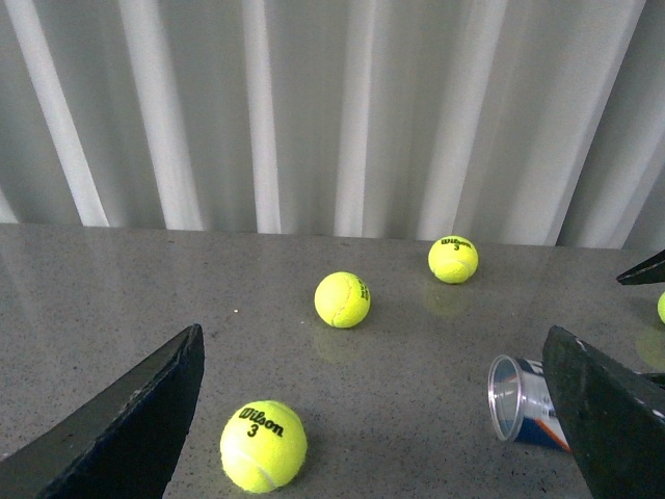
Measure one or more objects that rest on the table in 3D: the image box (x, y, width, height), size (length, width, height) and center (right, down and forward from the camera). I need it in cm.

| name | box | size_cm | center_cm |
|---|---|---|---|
| yellow tennis ball | [220, 400, 88, 93] | [5.9, 5.7, 6.2] | [-5.3, 16.4, 32.3] |

